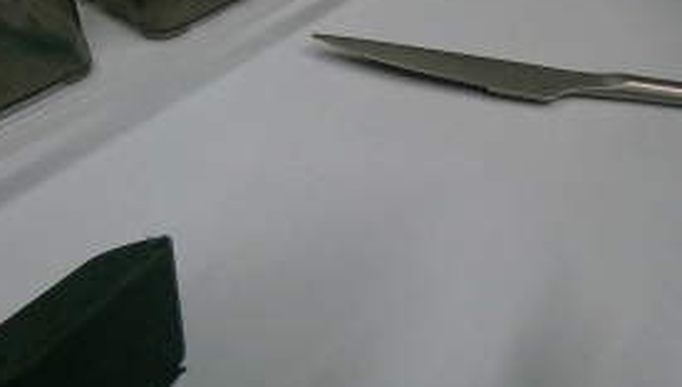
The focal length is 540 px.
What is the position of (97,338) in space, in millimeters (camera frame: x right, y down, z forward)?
(-30, 18, 70)

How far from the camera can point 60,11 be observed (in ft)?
0.604

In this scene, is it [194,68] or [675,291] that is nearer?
[675,291]

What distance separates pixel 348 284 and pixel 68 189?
8.8 centimetres

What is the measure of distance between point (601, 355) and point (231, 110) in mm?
144

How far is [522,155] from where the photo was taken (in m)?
0.191

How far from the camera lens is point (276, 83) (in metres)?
0.209

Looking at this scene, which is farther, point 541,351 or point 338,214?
point 338,214

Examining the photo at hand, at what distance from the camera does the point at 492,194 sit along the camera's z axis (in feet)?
0.582

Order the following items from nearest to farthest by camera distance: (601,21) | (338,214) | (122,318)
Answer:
1. (122,318)
2. (338,214)
3. (601,21)

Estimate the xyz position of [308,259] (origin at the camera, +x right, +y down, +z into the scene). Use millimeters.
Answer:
(-9, 19, 156)

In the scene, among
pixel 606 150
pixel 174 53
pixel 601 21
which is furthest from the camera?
pixel 601 21

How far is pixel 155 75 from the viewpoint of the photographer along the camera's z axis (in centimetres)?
20.7

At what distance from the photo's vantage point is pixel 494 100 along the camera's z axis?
8.32 inches

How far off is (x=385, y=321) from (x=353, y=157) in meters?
0.062

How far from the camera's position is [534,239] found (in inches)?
6.51

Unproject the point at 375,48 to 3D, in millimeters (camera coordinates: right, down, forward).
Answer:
(14, -57, 216)

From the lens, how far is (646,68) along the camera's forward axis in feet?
0.775

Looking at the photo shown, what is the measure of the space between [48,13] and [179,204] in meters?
0.075

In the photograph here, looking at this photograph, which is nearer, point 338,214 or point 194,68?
point 338,214

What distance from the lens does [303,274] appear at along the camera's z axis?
0.153 m

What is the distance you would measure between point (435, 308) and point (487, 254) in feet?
0.087
